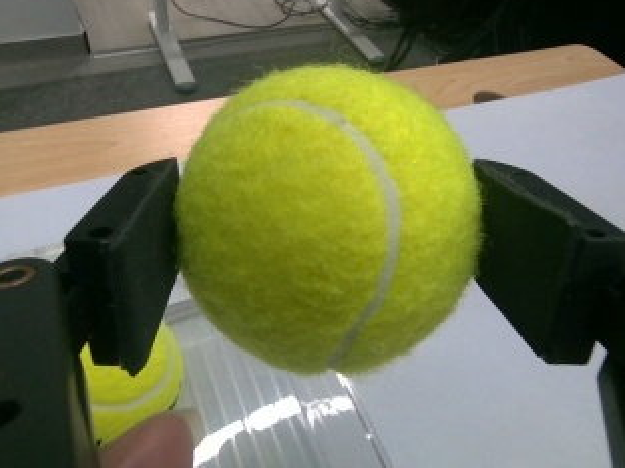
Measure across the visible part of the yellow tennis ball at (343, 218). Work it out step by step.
Actual span ~ 6.7 cm
Endpoints: (177, 218), (481, 218)
Apparent span = 481 - 177 = 304 px
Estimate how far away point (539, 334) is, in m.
0.085
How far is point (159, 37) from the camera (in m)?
1.668
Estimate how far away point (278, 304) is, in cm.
8.6
